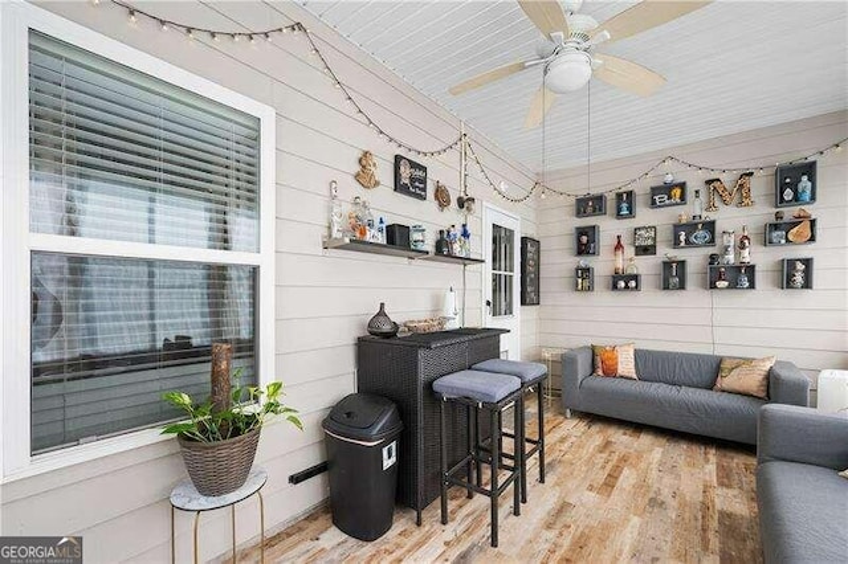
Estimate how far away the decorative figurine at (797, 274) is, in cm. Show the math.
Edges: (798, 260), (797, 289)
True span: about 26.7 cm
Span in the image = sqrt((798 - 797)^2 + (289 - 260)^2) = 29 px
Focal length: about 380 px
Depth = focal length * true span / span in the image = 380 * 26.7 / 29 = 349.9 cm
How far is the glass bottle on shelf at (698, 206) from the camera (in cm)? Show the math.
Edges: (698, 189), (696, 220)
True span: about 32.8 cm
Span in the image = sqrt((698 - 696)^2 + (220 - 189)^2) = 31 px
Depth = focal length * true span / span in the image = 380 * 32.8 / 31 = 402.1 cm
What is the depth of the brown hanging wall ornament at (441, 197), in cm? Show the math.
Edges: (436, 180), (447, 209)
True span: about 25.6 cm
Span in the image = sqrt((447 - 436)^2 + (209 - 180)^2) = 31 px
Depth = focal length * true span / span in the image = 380 * 25.6 / 31 = 313.8 cm
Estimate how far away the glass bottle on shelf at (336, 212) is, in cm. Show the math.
Edges: (336, 180), (335, 238)
True span: about 35.5 cm
Span in the image = sqrt((336 - 335)^2 + (238 - 180)^2) = 58 px
Depth = focal length * true span / span in the image = 380 * 35.5 / 58 = 232.6 cm
